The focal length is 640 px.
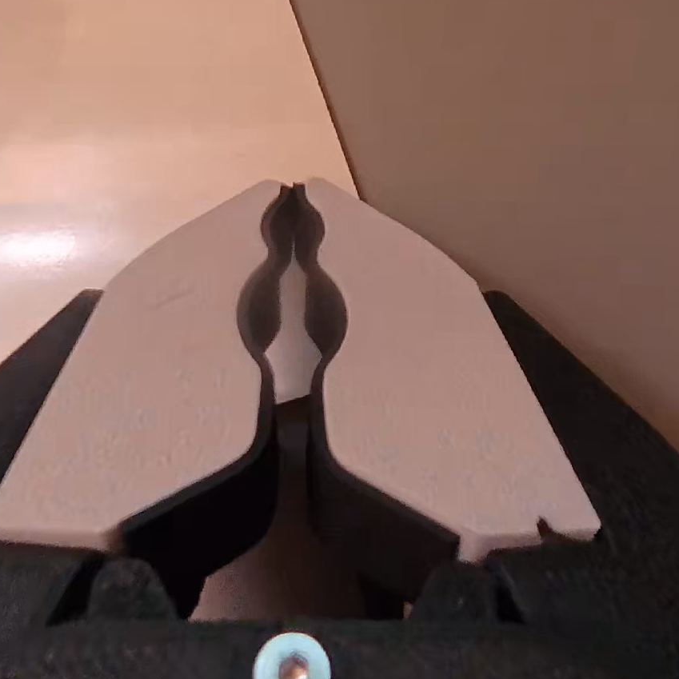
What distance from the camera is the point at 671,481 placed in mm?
76

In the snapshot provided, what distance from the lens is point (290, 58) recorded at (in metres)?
0.146

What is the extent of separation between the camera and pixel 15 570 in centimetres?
6.3

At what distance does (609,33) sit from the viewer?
142 millimetres

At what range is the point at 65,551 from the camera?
0.215ft

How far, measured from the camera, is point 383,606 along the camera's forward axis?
0.144 metres

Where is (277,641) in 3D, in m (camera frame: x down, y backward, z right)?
(0.024, -0.057, -0.005)

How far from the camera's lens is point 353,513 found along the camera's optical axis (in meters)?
0.075

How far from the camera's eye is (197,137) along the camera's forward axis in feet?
0.484

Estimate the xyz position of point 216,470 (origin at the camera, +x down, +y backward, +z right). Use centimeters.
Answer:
(1.3, -7.2, -1.4)

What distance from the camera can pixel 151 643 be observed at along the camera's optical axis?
5.5 centimetres
